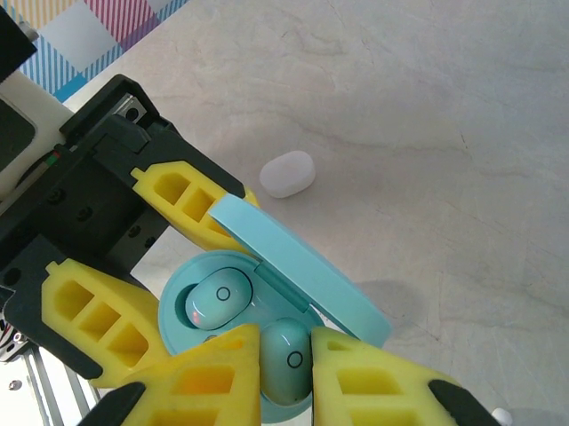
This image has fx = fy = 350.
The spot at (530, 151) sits 13.0 inches from the camera.
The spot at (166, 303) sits 4.3 inches from the camera.
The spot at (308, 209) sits 14.6 inches from the camera.
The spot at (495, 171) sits 13.1 inches from the camera.
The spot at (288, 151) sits 16.1 inches from the camera.
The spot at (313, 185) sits 15.0 inches from the camera.
